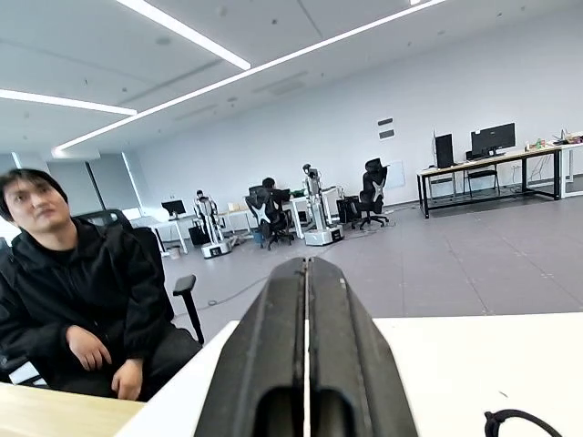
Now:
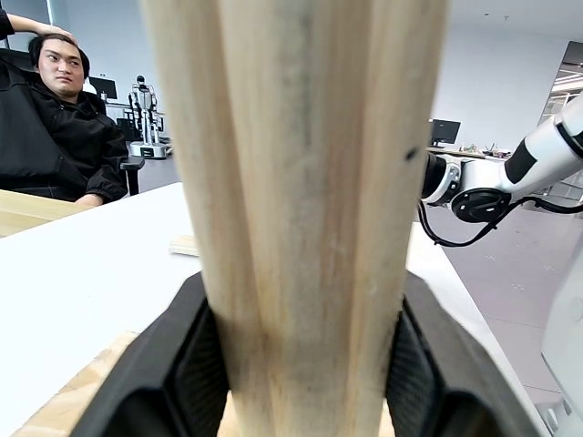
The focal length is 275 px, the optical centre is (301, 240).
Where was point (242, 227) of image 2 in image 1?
out of view
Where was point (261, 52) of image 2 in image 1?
out of view
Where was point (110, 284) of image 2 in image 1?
out of view
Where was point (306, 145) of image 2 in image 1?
out of view
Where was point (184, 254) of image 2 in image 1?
out of view
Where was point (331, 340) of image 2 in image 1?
out of view
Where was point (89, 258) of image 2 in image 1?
out of view
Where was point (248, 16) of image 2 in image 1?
out of view
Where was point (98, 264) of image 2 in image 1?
out of view
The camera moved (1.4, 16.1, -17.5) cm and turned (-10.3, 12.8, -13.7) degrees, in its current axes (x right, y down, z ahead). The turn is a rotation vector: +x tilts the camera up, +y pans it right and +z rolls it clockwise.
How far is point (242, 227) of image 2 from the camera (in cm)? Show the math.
Same point in image 1: out of view, so can't triangulate
Depth ≈ 5.5 cm
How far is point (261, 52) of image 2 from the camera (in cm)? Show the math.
Same point in image 1: out of view, so can't triangulate
Depth ≈ 4.0 cm
